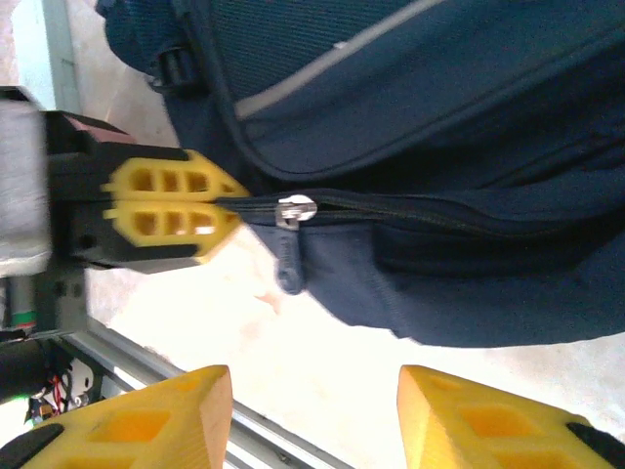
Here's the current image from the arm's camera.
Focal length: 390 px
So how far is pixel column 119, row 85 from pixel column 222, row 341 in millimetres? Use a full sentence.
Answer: As the crow flies, pixel column 119, row 85 to pixel column 222, row 341 is 264 mm.
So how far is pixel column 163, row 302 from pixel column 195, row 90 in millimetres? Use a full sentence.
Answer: As the crow flies, pixel column 163, row 302 to pixel column 195, row 90 is 191 mm.
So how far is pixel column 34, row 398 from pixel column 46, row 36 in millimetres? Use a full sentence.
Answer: As the crow flies, pixel column 34, row 398 to pixel column 46, row 36 is 399 mm.
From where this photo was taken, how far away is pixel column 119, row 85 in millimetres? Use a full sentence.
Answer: Along the camera's viewing axis, pixel column 119, row 85 is 367 mm out.
